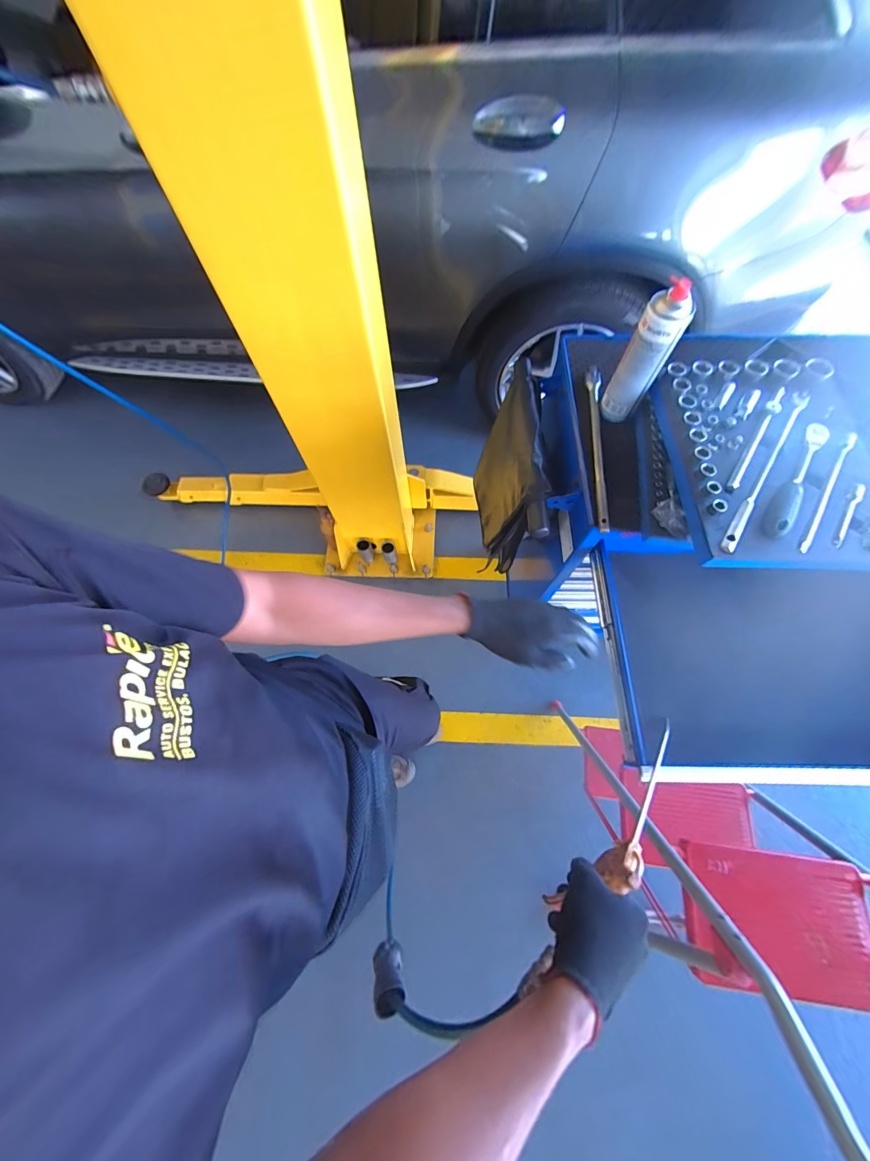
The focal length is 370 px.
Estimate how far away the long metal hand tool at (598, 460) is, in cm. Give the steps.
Edges: (592, 367), (602, 534)
Real size across the view ≈ 30.6 cm
Size in the image = √((602 − 592)² + (534 − 367)²) = 167 px
Distance from the camera = focal length × real size ÷ size in the image = 370 × 30.6 ÷ 167 = 67.8 cm
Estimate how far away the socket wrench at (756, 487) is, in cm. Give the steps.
Edges: (803, 393), (724, 553)
Real size across the view ≈ 27.5 cm
Size in the image = √((803 − 724)² + (553 − 393)²) = 178 px
Distance from the camera = focal length × real size ÷ size in the image = 370 × 27.5 ÷ 178 = 57.2 cm
